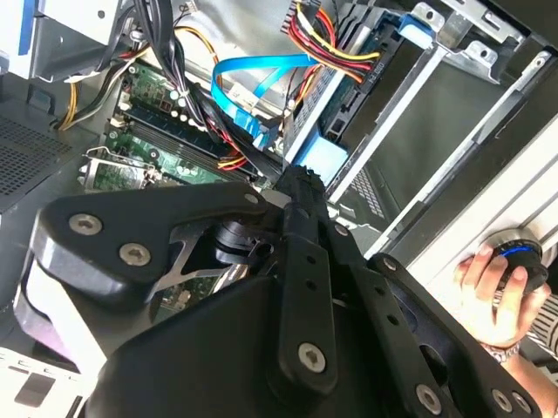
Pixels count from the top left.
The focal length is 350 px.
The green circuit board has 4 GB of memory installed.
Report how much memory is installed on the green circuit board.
The green circuit board has 4 GB of memory installed.
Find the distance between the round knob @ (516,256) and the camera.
40.3 centimetres
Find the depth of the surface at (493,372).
8.6 centimetres
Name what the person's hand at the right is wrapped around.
a round black knob-like device
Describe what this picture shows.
A black gripper is held over an open computer case with a green circuit board and colourful cables, while a person's hand grips a round black device at the right.
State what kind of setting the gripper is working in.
It is working over the inside of an opened desktop computer case.
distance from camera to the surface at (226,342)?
6.5 centimetres
